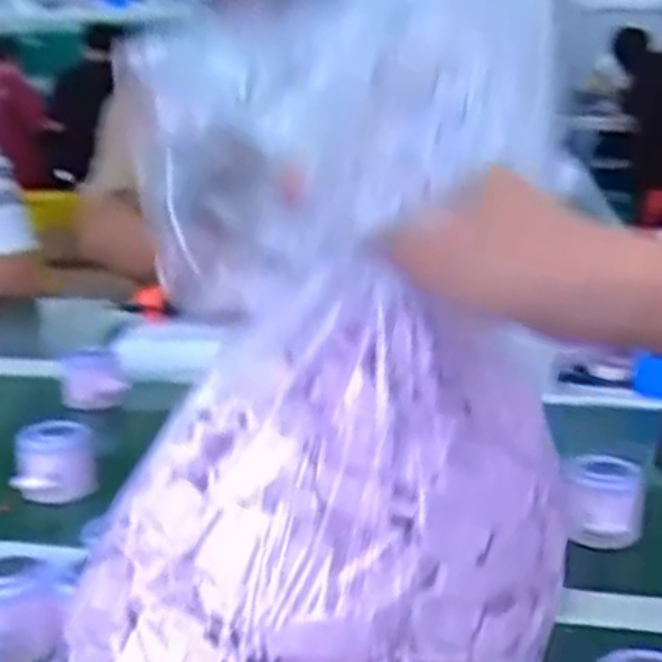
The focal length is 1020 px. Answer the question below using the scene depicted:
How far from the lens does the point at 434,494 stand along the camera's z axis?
0.38 metres

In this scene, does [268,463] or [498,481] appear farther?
[498,481]

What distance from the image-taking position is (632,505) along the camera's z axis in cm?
72.0

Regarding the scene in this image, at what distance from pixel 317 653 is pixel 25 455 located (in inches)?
21.74

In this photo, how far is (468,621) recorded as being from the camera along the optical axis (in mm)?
396

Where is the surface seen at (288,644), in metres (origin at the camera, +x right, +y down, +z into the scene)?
(-0.015, 0.110, 0.355)

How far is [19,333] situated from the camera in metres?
1.57

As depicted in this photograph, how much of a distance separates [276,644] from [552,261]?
16.5 cm

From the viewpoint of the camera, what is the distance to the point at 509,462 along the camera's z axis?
1.409ft

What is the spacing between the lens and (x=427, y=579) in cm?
37.6

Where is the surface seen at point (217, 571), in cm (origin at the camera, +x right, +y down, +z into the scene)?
(-4.0, 8.4, 35.7)

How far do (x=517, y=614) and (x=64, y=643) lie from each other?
0.593ft

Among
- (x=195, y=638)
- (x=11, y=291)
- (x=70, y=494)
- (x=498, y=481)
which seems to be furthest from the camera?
(x=11, y=291)

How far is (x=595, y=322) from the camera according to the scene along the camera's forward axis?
1.208 feet

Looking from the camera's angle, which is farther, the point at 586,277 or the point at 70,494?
the point at 70,494

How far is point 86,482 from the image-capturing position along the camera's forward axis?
2.778 ft

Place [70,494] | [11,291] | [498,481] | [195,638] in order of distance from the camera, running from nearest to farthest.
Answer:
1. [195,638]
2. [498,481]
3. [70,494]
4. [11,291]

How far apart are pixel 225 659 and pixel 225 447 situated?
0.245ft

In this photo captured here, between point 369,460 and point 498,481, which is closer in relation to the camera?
point 369,460

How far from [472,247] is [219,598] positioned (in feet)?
0.49

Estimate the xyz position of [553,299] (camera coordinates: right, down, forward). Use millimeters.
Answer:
(80, -11, 363)

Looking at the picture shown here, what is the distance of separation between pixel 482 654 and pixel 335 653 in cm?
7.6

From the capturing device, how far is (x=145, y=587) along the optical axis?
0.36 metres
